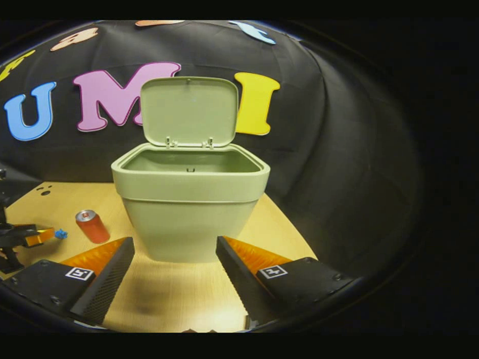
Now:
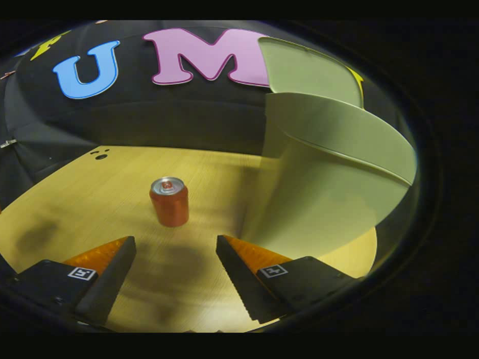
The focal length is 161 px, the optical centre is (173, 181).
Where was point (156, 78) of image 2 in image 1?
[80, 126]
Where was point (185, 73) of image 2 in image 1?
[101, 120]
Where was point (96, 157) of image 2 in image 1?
[41, 193]
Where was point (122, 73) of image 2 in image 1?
[55, 119]
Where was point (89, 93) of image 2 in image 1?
[31, 136]
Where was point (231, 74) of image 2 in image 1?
[136, 118]
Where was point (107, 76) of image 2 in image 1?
[44, 121]
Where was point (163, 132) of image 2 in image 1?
[90, 169]
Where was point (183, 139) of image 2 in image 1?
[107, 174]
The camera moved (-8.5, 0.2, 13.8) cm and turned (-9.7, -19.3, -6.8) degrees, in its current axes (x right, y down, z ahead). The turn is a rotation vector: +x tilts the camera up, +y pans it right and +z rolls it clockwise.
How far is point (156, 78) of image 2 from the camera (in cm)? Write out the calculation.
In image 1: (80, 126)
Lens distortion: too large to triangulate
Estimated depth ≈ 39.8 cm
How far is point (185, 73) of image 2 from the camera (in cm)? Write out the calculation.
In image 1: (101, 120)
Lens distortion: too large to triangulate
Estimated depth ≈ 36.1 cm
